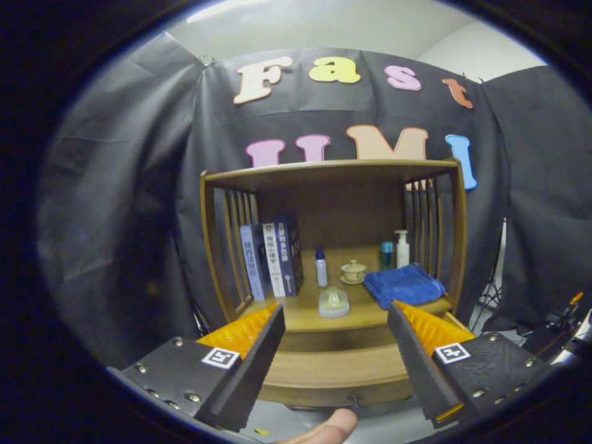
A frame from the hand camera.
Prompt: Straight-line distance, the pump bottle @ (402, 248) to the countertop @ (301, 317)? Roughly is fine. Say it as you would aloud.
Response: Forty-three centimetres.

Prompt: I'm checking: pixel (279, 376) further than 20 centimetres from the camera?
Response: Yes.

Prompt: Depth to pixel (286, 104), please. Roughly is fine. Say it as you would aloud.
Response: Eighty-one centimetres.

